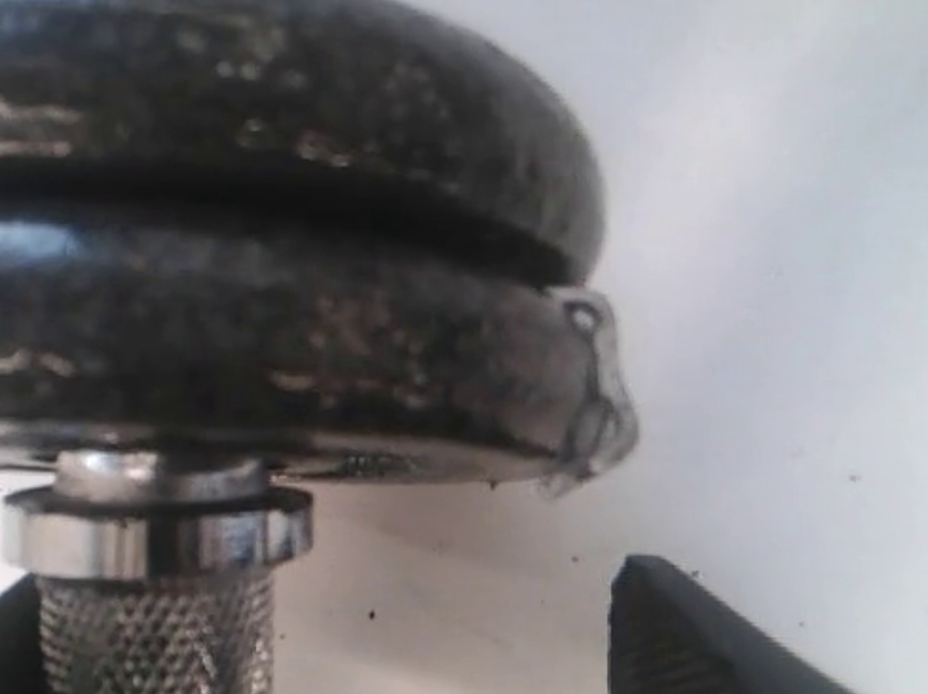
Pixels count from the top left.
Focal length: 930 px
**Where's the black plate at (152,97) relative to you, gripper frame, all three ways?
(A) 1.3 cm to the left, 6.8 cm down, 4.1 cm back
(B) 1.3 cm to the left, 6.8 cm up, 4.1 cm back**
(B)

